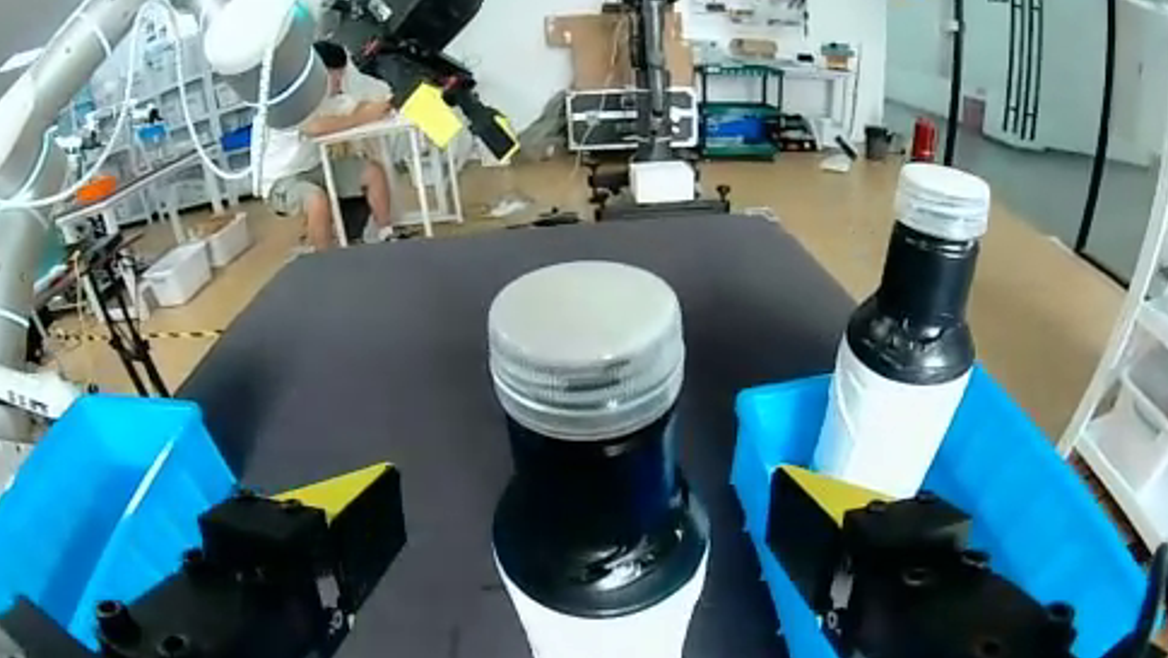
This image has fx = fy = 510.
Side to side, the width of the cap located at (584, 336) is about 37 millimetres.
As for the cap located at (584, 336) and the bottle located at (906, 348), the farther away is the bottle.
